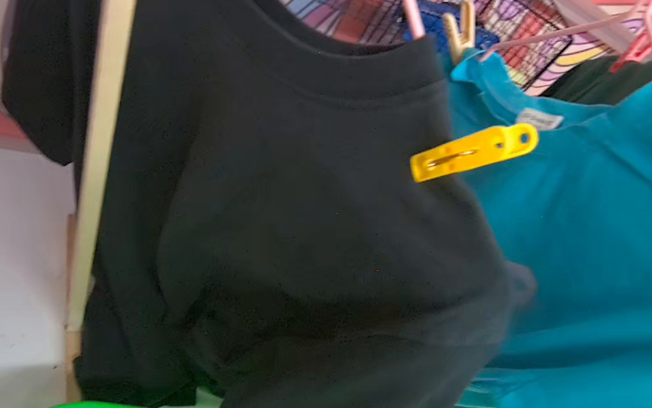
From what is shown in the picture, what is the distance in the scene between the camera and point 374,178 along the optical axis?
0.218 metres

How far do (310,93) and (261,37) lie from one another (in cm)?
4.5

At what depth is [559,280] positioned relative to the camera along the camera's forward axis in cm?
28.0

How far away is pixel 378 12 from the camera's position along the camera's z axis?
64.2 centimetres

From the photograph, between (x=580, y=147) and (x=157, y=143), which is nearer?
(x=580, y=147)

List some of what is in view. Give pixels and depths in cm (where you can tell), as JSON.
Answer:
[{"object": "beige clothespin", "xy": [460, 33]}, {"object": "yellow clothespin", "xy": [474, 151], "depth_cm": 18.5}]

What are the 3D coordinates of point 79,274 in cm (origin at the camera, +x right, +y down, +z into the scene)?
(-21.7, 6.0, 40.5)

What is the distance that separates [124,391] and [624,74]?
2.072 ft

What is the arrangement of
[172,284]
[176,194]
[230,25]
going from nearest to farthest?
[230,25] < [176,194] < [172,284]

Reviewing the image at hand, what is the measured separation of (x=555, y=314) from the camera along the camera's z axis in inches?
10.85

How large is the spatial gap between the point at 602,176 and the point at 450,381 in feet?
0.515

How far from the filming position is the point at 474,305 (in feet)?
0.628

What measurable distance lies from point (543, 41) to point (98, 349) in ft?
2.460

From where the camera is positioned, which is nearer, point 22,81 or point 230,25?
point 230,25

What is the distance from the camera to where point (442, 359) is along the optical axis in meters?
0.200

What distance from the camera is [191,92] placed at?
30.1 centimetres

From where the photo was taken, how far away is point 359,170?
0.224 m

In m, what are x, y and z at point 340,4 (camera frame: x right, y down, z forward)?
(0.022, -0.247, 0.622)
